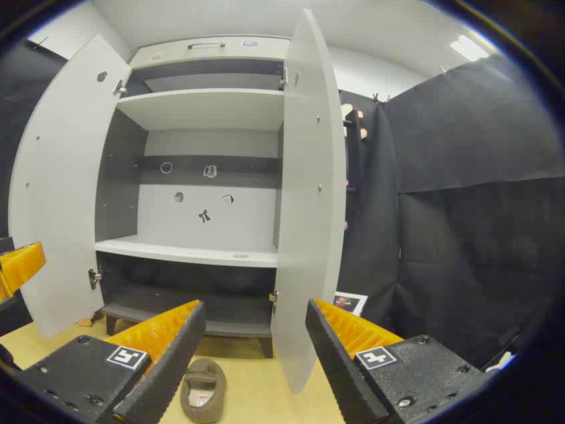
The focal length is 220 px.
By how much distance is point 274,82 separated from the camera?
1.970 feet

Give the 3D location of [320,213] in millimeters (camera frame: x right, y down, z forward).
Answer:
(40, 1, 222)

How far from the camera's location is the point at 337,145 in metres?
0.197

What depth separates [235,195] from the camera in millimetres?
706

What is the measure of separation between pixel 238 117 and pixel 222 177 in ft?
0.781

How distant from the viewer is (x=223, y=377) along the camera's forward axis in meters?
0.310

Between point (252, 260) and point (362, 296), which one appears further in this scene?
point (362, 296)

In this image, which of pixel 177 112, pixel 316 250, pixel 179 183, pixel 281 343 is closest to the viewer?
pixel 316 250

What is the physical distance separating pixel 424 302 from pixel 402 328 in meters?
0.241

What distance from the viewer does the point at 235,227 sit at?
705 millimetres

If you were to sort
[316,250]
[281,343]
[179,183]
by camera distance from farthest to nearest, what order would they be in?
[179,183], [281,343], [316,250]

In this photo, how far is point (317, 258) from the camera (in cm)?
21.9

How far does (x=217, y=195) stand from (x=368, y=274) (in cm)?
89.8

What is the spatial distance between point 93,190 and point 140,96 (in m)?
0.315

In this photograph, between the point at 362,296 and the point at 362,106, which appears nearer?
the point at 362,296

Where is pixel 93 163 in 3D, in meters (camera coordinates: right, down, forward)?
(-0.449, -0.145, 0.355)

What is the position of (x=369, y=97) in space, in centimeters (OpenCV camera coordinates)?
(61.2, -85.8, 115.2)

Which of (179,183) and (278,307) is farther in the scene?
(179,183)

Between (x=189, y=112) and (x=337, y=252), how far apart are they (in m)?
0.621

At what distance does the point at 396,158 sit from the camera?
1.078m

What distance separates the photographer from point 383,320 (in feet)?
3.449

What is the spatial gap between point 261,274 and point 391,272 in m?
0.806

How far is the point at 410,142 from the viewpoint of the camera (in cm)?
98.5
